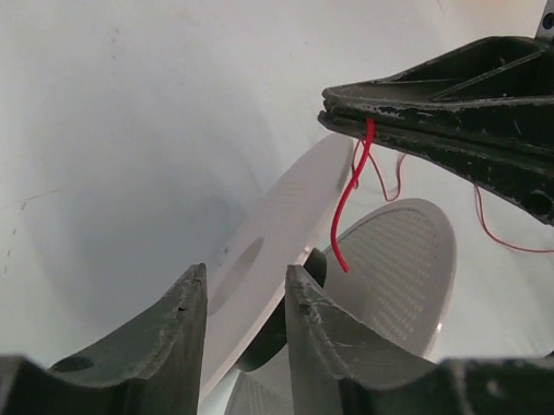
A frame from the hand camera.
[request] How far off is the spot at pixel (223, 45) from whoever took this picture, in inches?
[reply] The depth is 16.8 inches.
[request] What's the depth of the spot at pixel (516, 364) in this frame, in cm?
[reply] 3.5 centimetres from the camera.
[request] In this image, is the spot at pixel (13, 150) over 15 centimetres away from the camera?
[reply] yes
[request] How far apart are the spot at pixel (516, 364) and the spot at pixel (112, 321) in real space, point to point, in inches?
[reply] Roughly 12.9 inches.
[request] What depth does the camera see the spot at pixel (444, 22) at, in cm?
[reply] The spot at pixel (444, 22) sits about 55.3 centimetres away.
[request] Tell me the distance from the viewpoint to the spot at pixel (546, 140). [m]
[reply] Approximately 0.151 metres.
